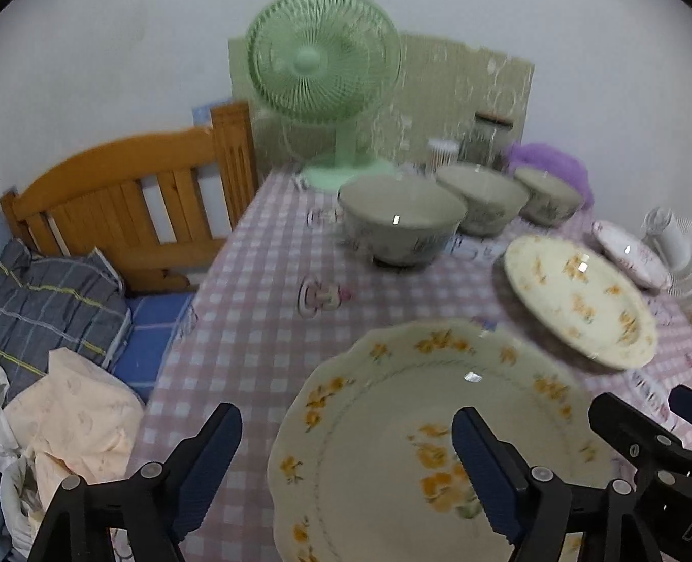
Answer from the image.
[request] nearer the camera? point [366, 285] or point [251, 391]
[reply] Point [251, 391]
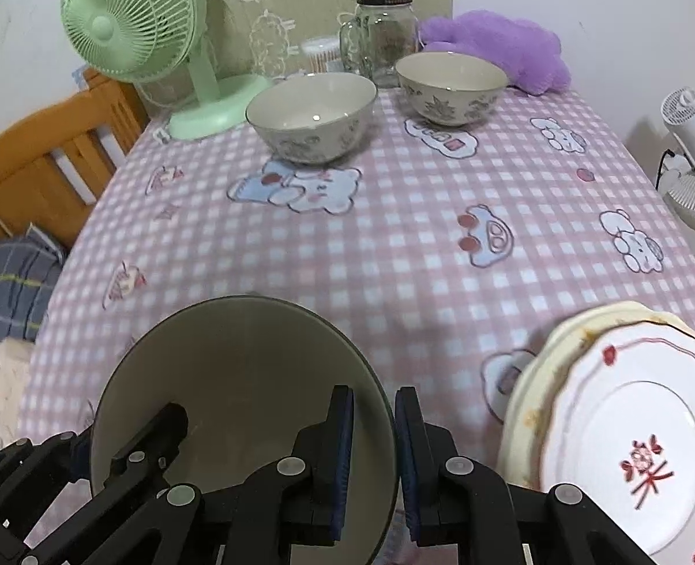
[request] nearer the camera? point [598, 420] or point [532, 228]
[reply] Point [598, 420]
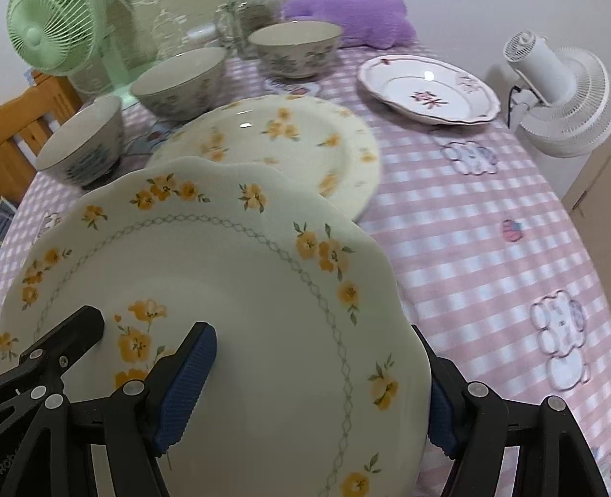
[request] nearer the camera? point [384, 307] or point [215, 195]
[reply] Point [384, 307]
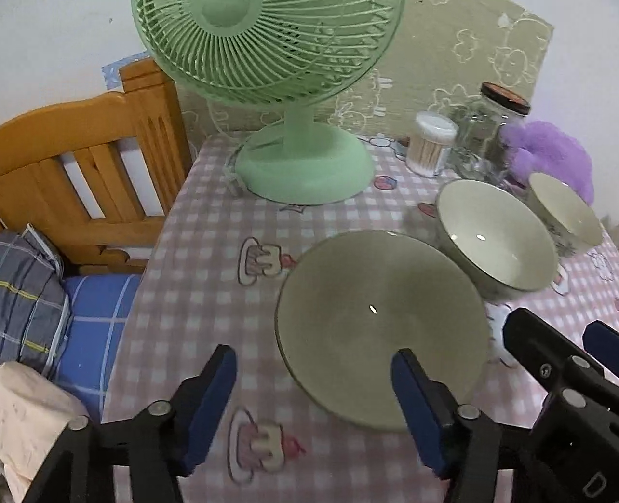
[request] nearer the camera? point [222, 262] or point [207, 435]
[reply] Point [207, 435]
